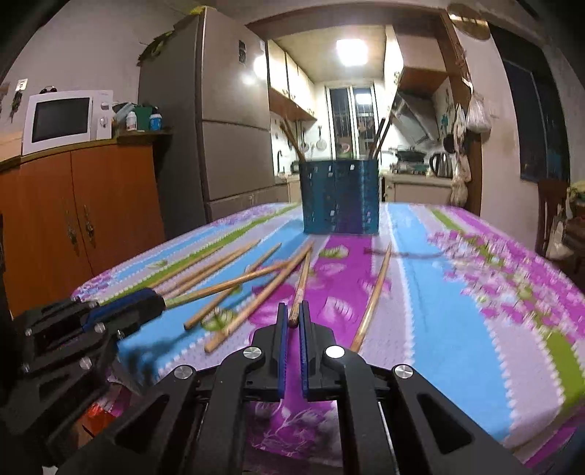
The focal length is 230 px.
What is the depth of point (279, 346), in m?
0.084
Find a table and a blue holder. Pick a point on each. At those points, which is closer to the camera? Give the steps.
Table: pixel (457, 292), depth ≈ 18.3 cm
Blue holder: pixel (340, 197), depth ≈ 37.8 cm
Compare the depths: 18.3 < 37.8
Closer to the camera: table
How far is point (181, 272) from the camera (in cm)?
30.0
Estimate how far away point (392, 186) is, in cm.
150.7
